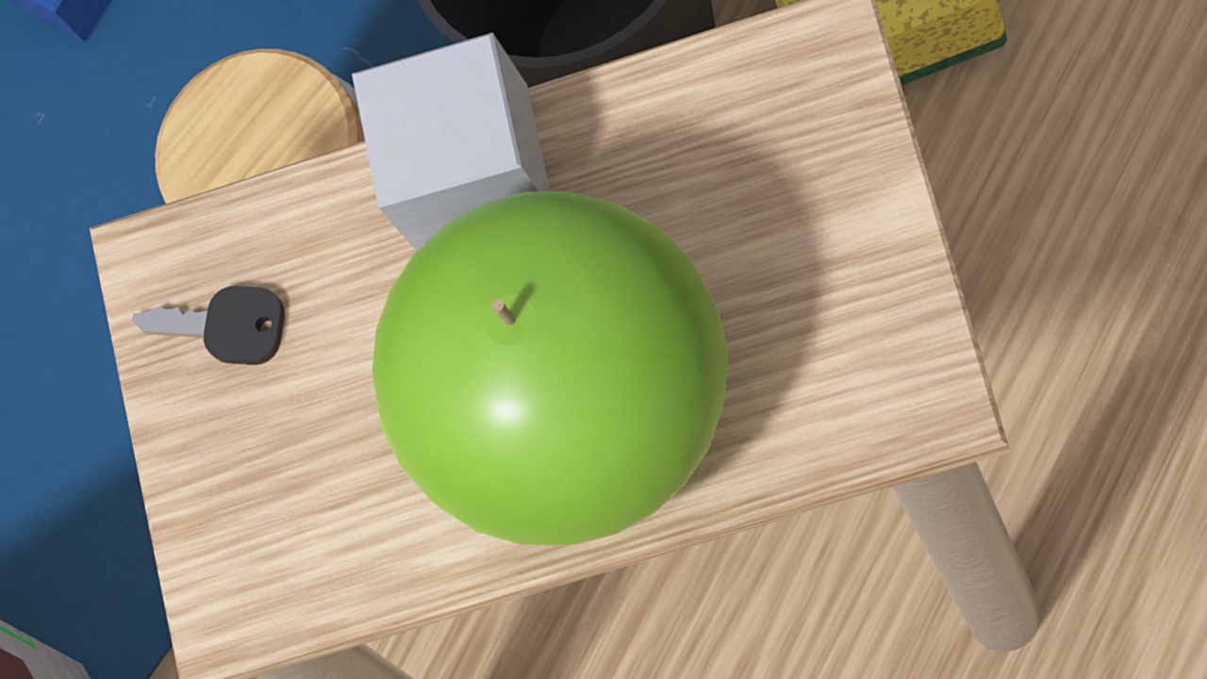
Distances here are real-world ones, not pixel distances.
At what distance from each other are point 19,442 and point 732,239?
32.9cm

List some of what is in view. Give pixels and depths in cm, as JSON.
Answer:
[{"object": "key", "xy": [225, 324], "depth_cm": 76.8}]

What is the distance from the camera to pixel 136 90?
1.026 metres

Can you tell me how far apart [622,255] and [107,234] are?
0.518ft

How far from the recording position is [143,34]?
1.031 meters

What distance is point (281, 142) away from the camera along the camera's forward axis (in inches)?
35.01

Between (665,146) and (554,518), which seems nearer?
(554,518)

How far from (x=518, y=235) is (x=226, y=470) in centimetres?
11.3

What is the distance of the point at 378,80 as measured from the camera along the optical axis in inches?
29.30

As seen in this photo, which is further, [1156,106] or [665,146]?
[1156,106]

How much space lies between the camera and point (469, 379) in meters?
0.680

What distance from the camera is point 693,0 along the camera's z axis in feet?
2.999

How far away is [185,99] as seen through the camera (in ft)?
2.952

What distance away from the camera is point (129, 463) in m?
0.989

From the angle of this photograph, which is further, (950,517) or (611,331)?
(950,517)

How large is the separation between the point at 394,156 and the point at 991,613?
230 millimetres

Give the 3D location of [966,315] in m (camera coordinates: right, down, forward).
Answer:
(0.081, -0.005, 0.733)

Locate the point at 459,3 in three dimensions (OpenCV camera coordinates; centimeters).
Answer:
(-4.1, -9.6, 93.5)
